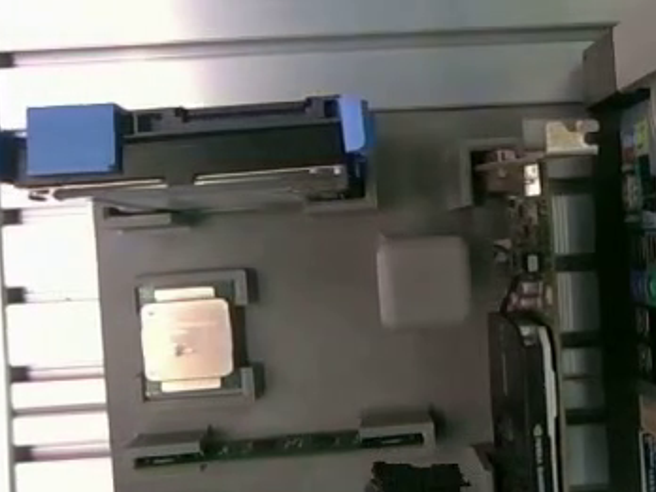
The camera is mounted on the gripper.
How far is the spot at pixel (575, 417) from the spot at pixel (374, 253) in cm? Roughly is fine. They're about 14 centimetres apart.
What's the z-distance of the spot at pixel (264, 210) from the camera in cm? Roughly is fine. Somewhere near 37 centimetres.
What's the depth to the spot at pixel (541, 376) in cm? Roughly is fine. Roughly 30 centimetres from the viewpoint.
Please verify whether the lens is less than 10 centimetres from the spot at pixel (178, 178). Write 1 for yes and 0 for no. 0
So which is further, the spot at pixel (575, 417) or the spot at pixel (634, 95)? Looks like the spot at pixel (575, 417).
